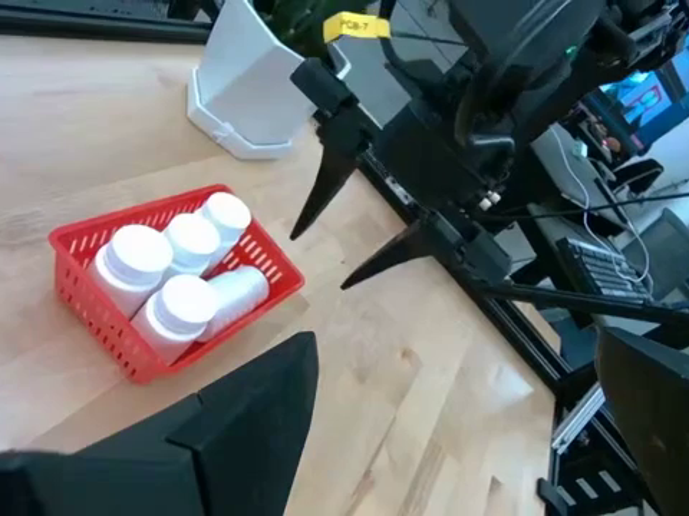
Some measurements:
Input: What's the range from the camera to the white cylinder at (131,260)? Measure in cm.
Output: It's about 28.6 cm away.
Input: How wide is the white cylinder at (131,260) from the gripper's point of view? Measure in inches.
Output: 1.9 in
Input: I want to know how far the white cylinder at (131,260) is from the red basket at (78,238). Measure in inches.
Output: Estimated: 1.6 in.
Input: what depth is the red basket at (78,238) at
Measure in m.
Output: 0.291 m, roughly.
